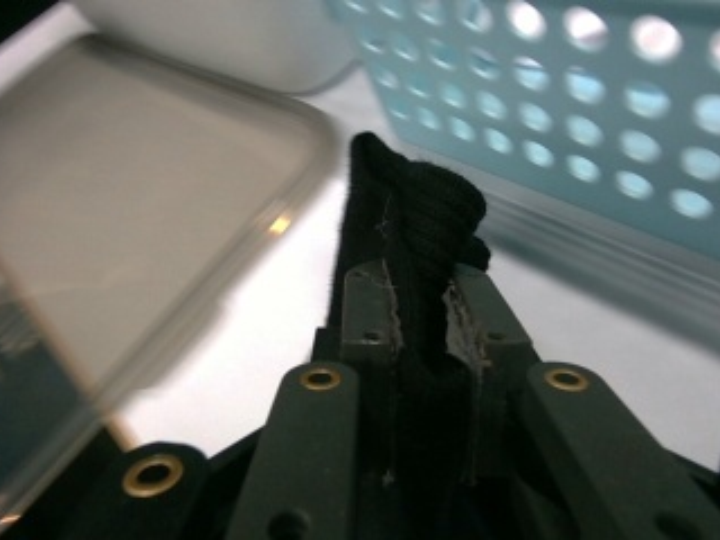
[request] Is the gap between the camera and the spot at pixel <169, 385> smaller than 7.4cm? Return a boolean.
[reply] False
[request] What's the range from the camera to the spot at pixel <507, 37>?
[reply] 12.3cm
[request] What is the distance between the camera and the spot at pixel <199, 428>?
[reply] 16.5cm
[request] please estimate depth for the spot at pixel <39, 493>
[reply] 17.1cm
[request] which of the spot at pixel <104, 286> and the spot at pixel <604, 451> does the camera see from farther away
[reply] The spot at pixel <104, 286>
